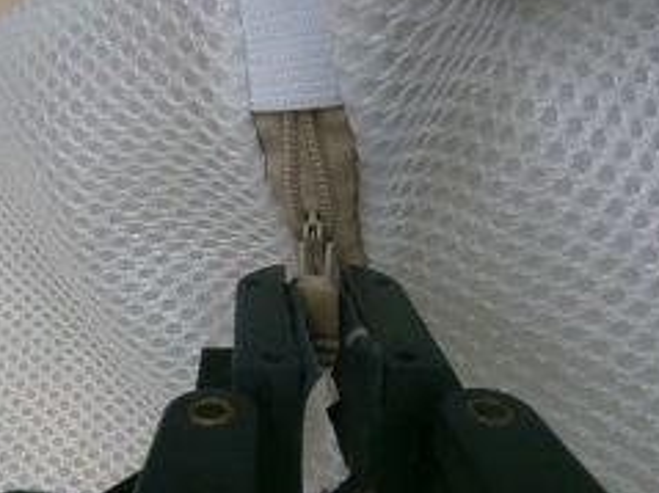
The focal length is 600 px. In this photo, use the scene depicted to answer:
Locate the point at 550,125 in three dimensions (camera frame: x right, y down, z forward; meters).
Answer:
(0.036, -0.020, 0.104)

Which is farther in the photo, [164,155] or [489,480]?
[164,155]

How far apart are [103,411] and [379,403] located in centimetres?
11.6

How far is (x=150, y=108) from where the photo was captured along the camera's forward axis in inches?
4.39

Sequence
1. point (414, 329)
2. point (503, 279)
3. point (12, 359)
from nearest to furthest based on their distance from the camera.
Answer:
1. point (414, 329)
2. point (503, 279)
3. point (12, 359)

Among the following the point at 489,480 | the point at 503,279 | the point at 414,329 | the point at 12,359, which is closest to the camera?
the point at 489,480

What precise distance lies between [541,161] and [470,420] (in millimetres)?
52

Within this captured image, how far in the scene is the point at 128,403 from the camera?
0.536 ft

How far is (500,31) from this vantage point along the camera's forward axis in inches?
4.24

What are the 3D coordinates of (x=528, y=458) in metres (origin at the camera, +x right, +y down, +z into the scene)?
(0.019, 0.021, 0.060)

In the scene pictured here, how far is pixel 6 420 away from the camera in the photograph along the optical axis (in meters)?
0.160

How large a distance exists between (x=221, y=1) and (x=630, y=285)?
0.078 meters

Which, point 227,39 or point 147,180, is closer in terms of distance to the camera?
point 227,39

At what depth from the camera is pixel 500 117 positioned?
0.103 metres

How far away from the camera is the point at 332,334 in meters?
0.097

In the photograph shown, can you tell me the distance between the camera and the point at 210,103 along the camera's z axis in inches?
4.04

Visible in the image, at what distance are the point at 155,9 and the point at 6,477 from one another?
5.15 inches

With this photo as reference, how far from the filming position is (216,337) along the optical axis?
0.456ft

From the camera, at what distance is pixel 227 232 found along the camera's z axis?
4.81 inches

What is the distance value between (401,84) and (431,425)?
0.053 m

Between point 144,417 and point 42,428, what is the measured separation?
0.030 metres

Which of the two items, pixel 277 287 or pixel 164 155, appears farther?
pixel 164 155

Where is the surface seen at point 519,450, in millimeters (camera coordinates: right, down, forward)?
(19, 21, 61)
